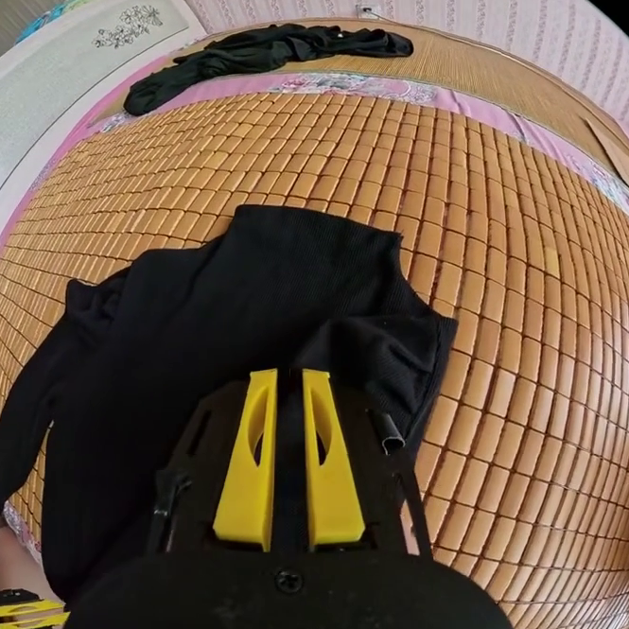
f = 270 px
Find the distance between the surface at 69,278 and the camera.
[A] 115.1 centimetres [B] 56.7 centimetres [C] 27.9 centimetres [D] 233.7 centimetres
C
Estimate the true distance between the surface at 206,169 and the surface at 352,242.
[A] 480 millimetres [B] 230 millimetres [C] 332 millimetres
B
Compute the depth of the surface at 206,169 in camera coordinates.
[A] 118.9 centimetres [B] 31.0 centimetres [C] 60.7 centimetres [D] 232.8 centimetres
B
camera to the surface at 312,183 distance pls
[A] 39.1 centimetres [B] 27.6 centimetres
B
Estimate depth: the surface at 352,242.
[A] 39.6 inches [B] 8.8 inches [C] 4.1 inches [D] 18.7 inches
B
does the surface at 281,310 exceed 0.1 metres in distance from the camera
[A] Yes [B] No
A
